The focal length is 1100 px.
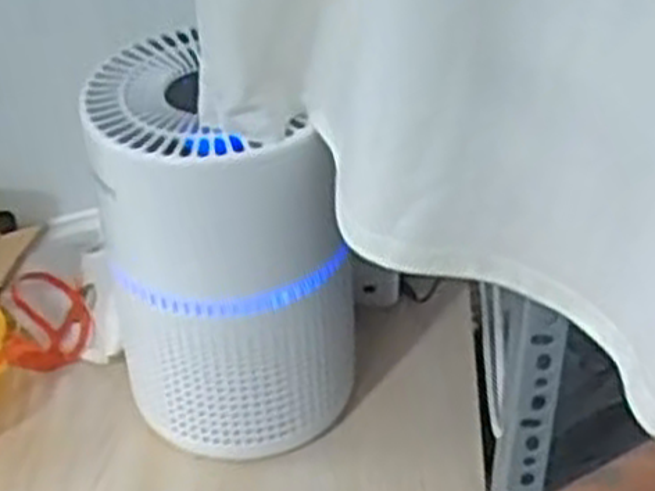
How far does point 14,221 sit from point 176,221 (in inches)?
18.59

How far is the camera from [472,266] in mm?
650

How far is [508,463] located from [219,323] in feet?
0.733

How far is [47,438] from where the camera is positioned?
0.929 metres

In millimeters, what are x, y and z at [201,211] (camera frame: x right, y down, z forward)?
(-86, -23, 750)

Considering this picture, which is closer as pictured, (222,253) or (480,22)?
(480,22)

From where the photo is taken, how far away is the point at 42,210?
1218mm

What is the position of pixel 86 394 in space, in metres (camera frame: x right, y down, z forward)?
(-0.216, 0.135, 0.973)

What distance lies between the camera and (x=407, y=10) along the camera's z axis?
566 millimetres

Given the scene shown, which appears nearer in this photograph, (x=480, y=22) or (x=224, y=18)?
(x=480, y=22)

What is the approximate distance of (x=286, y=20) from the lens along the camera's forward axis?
0.660 metres

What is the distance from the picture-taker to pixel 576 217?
587mm

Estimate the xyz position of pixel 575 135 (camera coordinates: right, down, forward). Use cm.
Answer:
(12.2, -5.5, 56.0)

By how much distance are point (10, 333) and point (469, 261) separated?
519 mm

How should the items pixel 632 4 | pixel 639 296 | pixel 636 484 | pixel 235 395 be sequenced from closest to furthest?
pixel 636 484 → pixel 632 4 → pixel 639 296 → pixel 235 395

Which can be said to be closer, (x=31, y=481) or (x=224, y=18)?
(x=224, y=18)

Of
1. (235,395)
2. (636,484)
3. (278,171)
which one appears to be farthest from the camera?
(235,395)

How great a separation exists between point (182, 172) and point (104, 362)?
336mm

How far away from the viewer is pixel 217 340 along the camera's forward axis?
0.805 meters

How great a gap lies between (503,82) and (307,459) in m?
0.444

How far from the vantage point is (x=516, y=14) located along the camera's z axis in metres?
0.542

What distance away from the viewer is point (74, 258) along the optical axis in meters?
1.115

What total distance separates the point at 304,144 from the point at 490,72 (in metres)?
0.200
